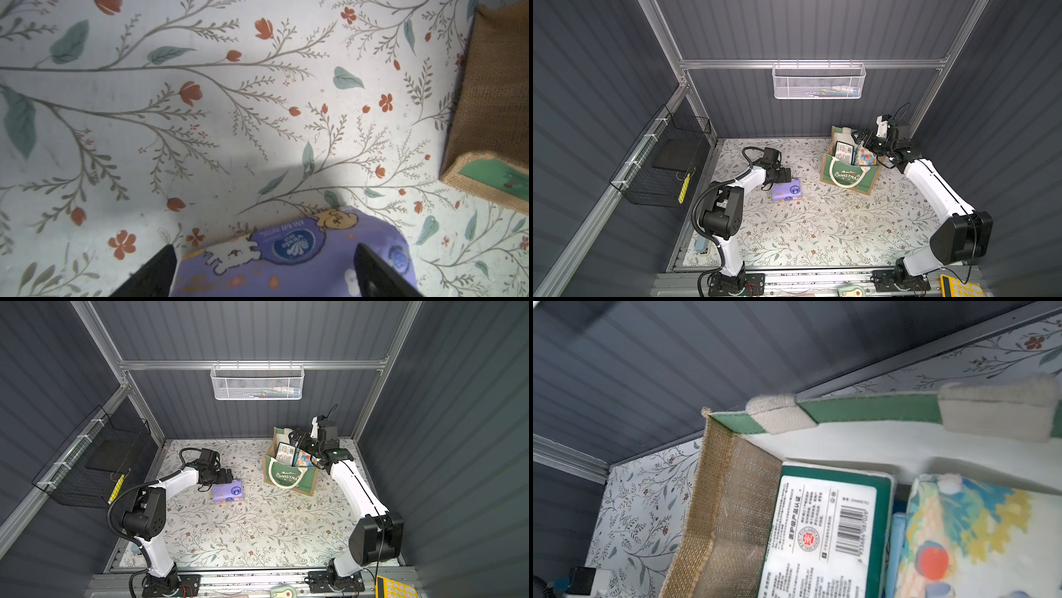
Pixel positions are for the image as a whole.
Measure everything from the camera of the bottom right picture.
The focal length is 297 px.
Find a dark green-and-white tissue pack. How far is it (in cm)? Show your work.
Position in the image: (823, 577)
Opposite edges: (762, 569), (881, 589)
Span in the image = √((881 - 762)² + (589 - 569)²) = 121 px
Actual span ≈ 8.7 cm
Distance from the camera = focal length · actual span / span in the image = 297 · 8.7 / 121 = 21.4 cm
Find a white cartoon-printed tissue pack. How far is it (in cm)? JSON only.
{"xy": [1011, 554], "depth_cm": 14.7}
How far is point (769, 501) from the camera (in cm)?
27.7
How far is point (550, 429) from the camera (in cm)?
68.7
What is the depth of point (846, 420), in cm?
18.0
